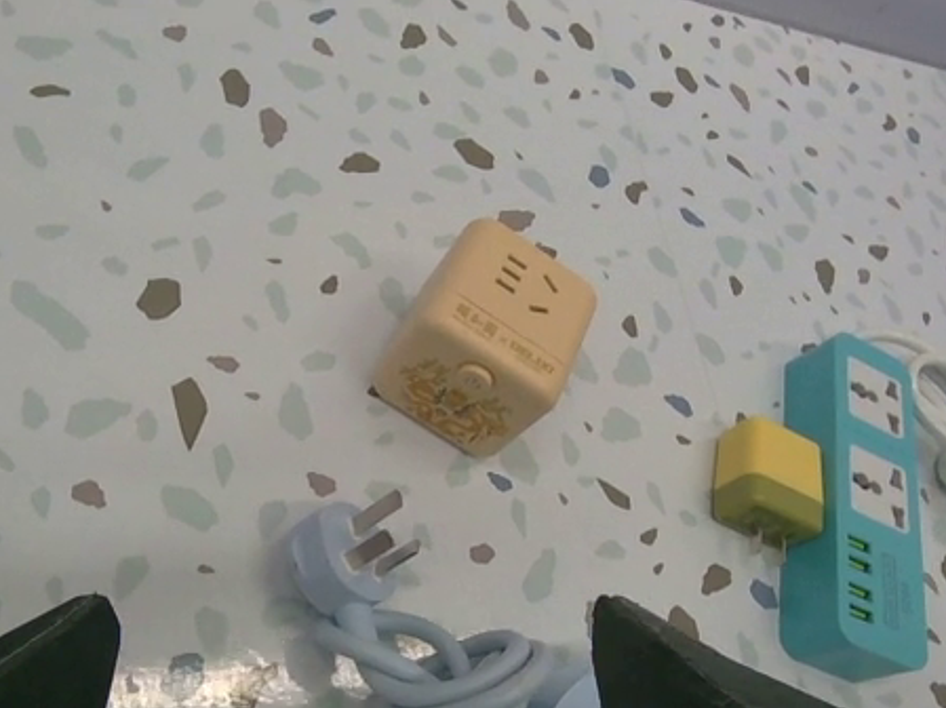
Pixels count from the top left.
forward reach from the gripper tips to the plug located at (344, 557) = 2.9 inches
fingertip plane to the tan-orange cube socket = 5.1 inches
the plug located at (344, 557) sideways distance from gripper = 0.3 inches left
left or right from the jaws to the tan-orange cube socket = right
